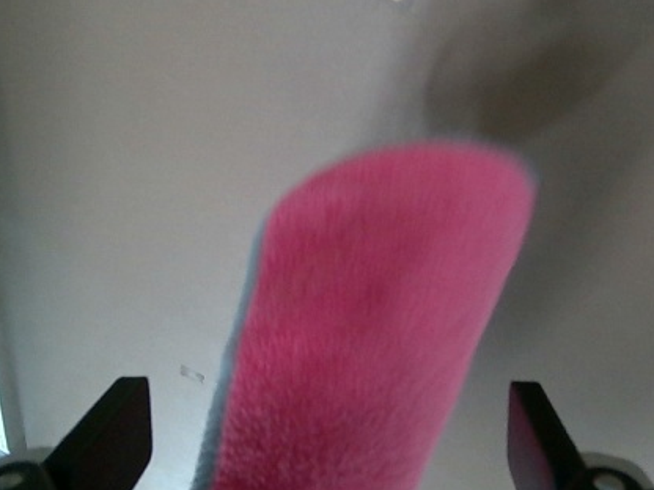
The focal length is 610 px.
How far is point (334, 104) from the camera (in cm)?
37.1
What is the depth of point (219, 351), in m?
0.571
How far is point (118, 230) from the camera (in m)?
0.522
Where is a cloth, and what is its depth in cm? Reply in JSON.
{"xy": [371, 327], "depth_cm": 18.8}
